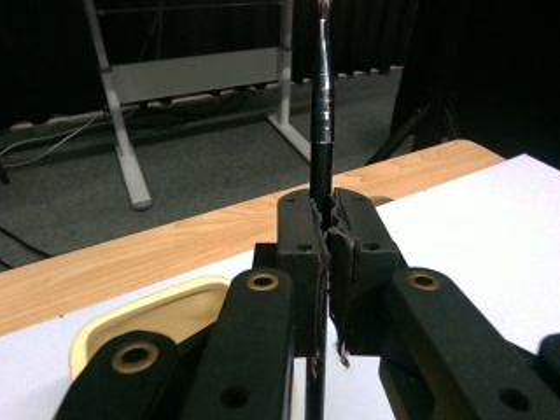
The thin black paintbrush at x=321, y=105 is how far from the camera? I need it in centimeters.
10.2 centimeters

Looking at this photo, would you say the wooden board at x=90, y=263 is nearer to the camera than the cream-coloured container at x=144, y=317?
Nope

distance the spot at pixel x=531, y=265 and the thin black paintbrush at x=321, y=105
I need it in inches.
14.2 inches

